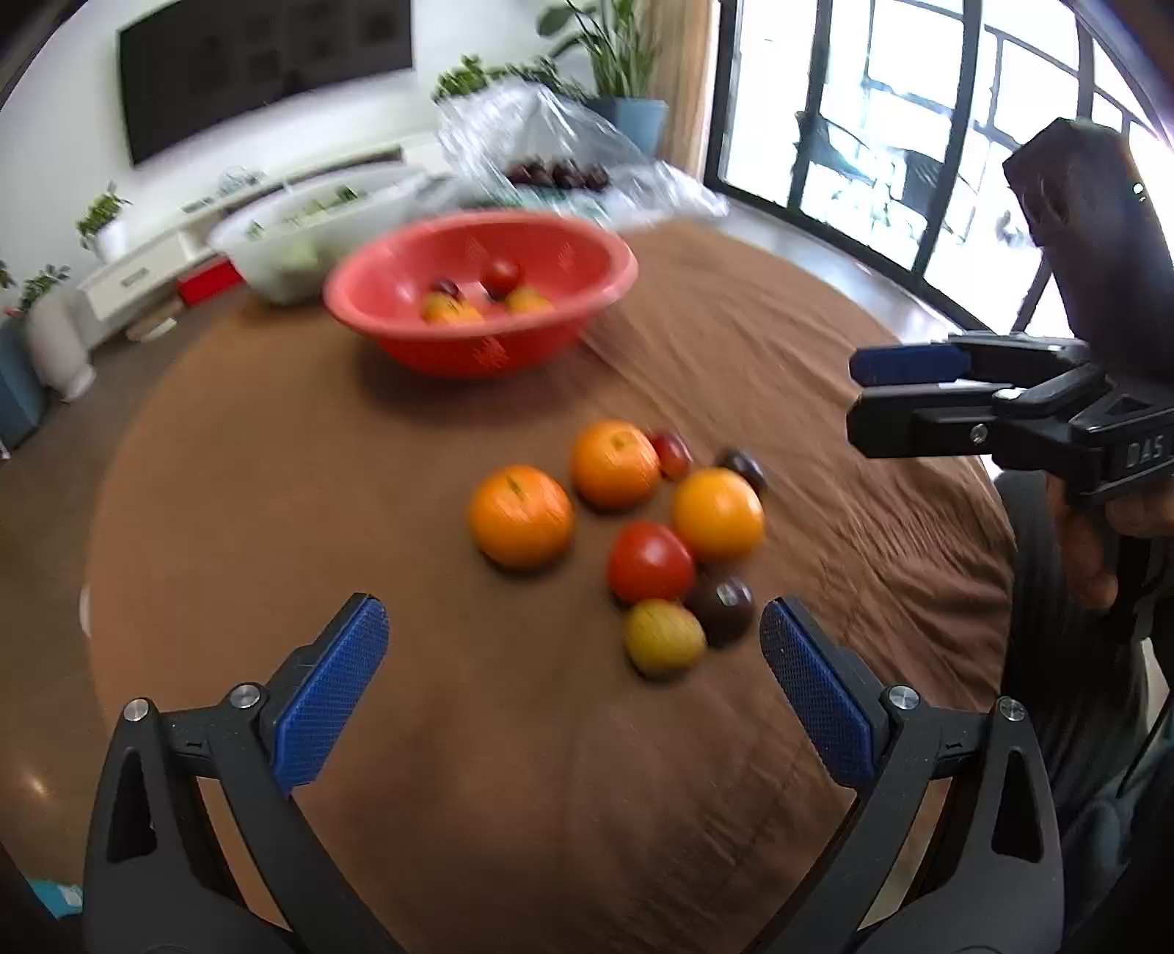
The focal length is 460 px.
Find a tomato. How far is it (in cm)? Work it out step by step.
Location: (649, 562)
Edge pixels: (606, 566), (693, 558)
Apparent span = sqrt((693 - 606)^2 + (566 - 558)^2) = 87 px
Real span: about 3.4 cm
Depth = focal length * real span / apparent span = 460 * 3.4 / 87 = 18.0 cm
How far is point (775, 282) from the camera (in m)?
0.395
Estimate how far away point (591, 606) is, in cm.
18.0
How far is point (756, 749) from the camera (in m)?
0.139
